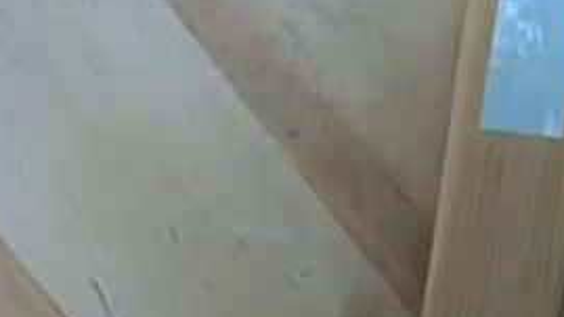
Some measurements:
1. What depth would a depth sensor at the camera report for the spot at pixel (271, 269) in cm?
About 11.0cm
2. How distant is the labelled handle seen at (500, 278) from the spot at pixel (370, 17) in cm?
About 4.4cm
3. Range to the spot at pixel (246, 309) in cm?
About 11.1cm
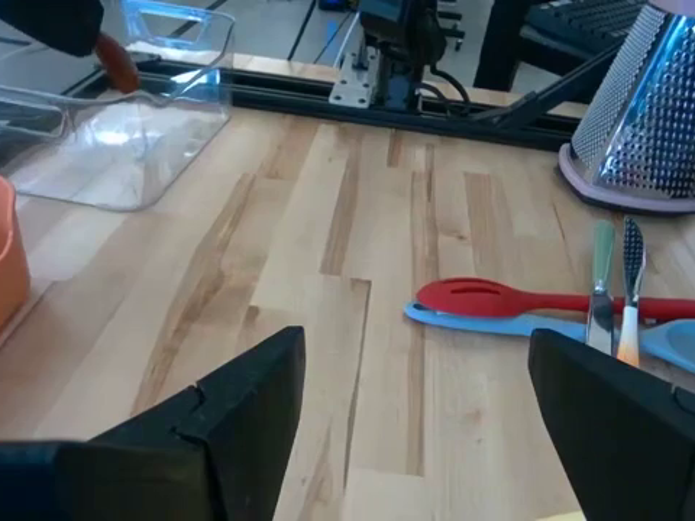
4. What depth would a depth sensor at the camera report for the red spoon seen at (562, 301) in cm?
About 35.7cm
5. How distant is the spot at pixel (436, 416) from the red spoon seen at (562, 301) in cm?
About 14.5cm
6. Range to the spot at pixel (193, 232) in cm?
About 41.1cm
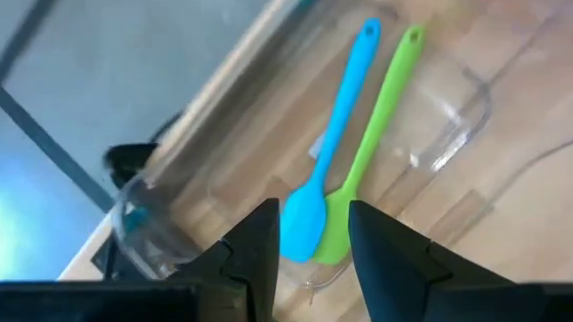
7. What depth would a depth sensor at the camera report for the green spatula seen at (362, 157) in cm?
About 26.9cm
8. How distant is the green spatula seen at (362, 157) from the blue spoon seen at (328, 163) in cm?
About 2.8cm
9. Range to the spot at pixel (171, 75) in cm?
About 118.6cm
